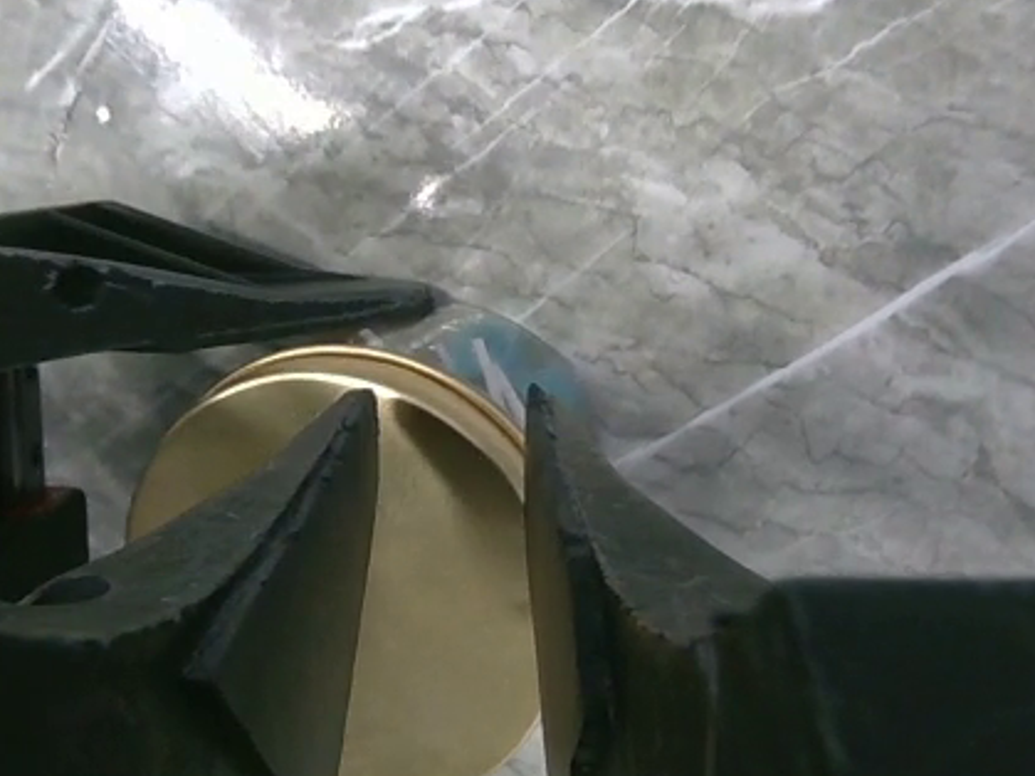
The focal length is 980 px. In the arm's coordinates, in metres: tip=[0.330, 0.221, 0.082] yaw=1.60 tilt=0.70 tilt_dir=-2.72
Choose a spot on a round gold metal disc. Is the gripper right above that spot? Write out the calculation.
Round gold metal disc: at (443, 670)
Spot straight below the gripper: (468, 392)
Gap right in the image ≈ -0.002 m
Gap up in the image ≈ -0.048 m
Image right, in the arm's axes = (cos(yaw), sin(yaw)) = (cos(1.60), sin(1.60)) = (-0.029, 1.000)
Image up, in the arm's axes = (-sin(yaw), cos(yaw)) = (-1.000, -0.029)
Move = gap right × image right + gap up × image up = -0.002 × (-0.029, 1.000) + (-0.048) × (-1.000, -0.029) = (0.048, -0.001) m
Target = tip + move = (0.330, 0.221) + (0.048, -0.001) = (0.378, 0.220) m
Distance to move = √(0.048² + (-0.001)²) = 0.048 m
Lined up (within 0.02 m)? 0.048 ≥ 0.02, so no
